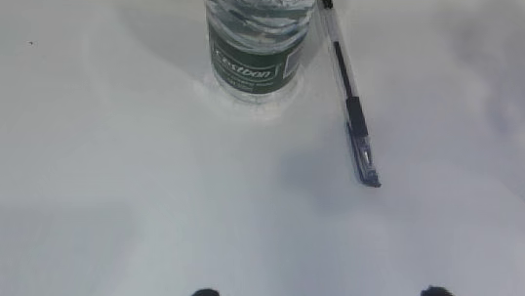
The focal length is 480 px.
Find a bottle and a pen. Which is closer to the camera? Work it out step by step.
Bottle: at (257, 16), depth ≈ 24.0 cm
Pen: at (356, 124), depth ≈ 34.5 cm
Depths: 24.0 < 34.5
Closer: bottle
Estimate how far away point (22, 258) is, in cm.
30.0
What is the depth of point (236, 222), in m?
0.323
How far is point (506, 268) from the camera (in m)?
0.345
